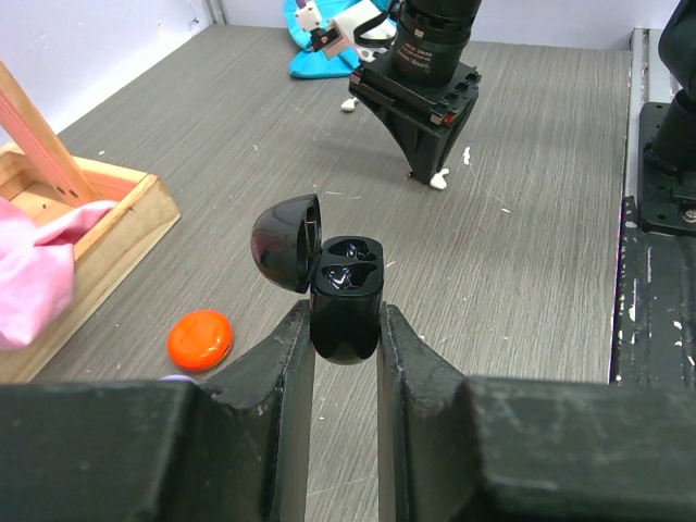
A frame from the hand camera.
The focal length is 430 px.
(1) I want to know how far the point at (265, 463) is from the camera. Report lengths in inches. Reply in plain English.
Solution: The camera is separated from the point at (265, 463) by 2.5 in.
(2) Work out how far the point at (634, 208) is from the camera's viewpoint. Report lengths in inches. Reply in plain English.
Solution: The depth of the point at (634, 208) is 15.0 in.
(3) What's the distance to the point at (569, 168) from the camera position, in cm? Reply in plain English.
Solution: The depth of the point at (569, 168) is 42.7 cm.
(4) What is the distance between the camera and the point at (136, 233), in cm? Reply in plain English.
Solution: From the lens, the point at (136, 233) is about 39.4 cm away.
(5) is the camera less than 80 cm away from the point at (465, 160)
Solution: yes
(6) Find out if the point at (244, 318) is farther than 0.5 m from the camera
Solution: no
